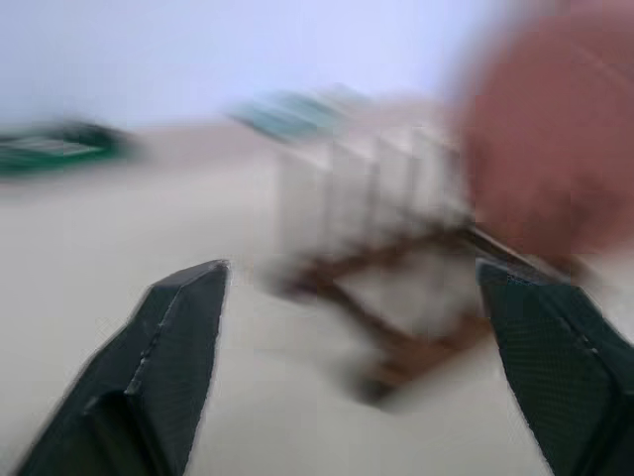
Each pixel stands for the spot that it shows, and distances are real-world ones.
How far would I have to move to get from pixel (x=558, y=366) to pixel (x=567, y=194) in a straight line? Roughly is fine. 23 centimeters
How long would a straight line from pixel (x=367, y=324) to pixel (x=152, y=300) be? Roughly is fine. 19 centimeters
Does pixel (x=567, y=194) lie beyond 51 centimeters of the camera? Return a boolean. false
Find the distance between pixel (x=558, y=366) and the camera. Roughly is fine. 7 centimeters
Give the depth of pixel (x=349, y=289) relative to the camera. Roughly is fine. 28 centimeters
